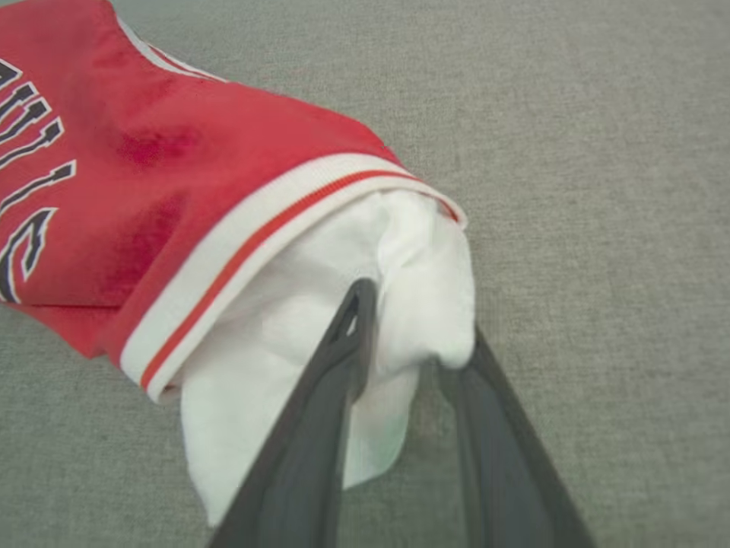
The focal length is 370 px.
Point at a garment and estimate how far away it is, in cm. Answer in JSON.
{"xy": [129, 176], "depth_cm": 12.6}
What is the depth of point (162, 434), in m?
0.127
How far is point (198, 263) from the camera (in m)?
0.103
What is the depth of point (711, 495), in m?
0.104
